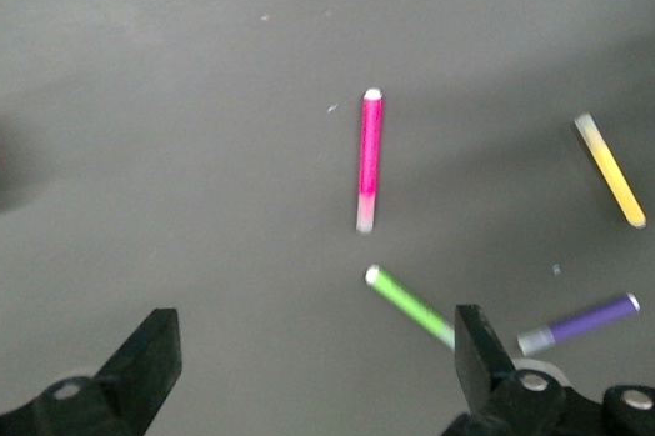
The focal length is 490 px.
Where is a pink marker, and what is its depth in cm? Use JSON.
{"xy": [370, 163], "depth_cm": 45.0}
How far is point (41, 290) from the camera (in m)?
0.463
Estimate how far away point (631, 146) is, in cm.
47.7
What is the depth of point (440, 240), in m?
0.484
